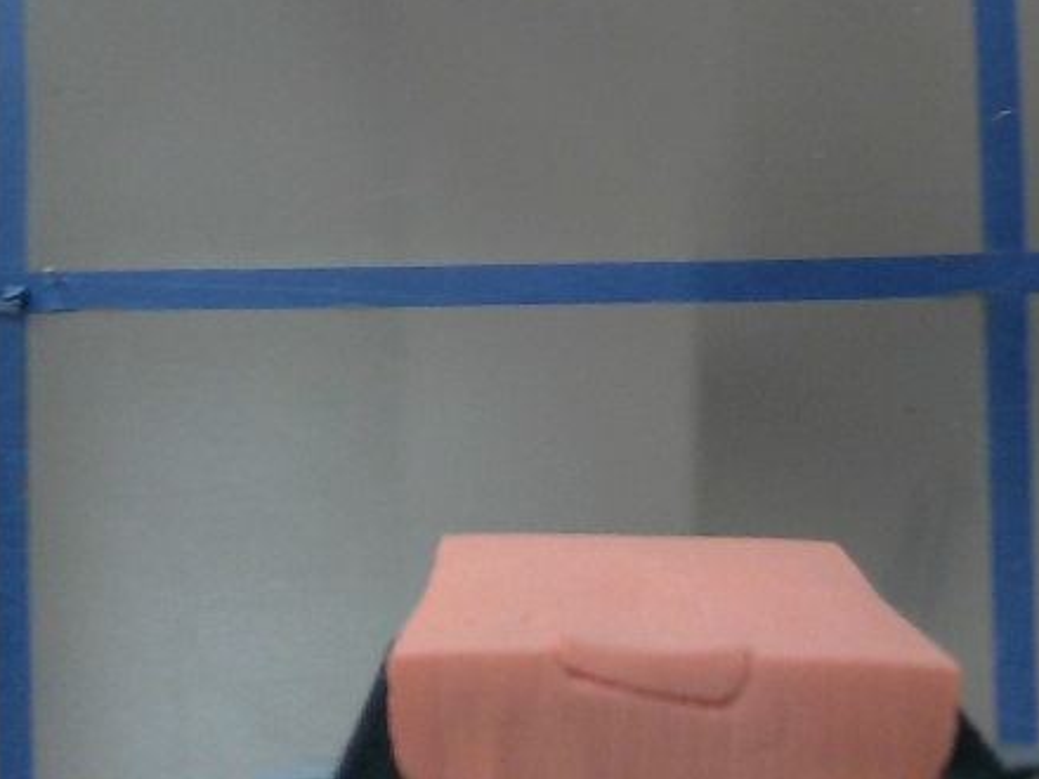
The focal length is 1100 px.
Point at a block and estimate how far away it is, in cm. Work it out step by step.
Pixel: (608, 697)
Opposite edges: (390, 696), (957, 696)
Size in the image = 957 - 390 = 567 px
Actual size ≈ 6.0 cm
Distance from the camera = focal length × actual size / size in the image = 1100 × 6.0 / 567 = 11.6 cm
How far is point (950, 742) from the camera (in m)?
0.115
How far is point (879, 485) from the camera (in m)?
0.258
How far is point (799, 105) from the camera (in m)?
0.260
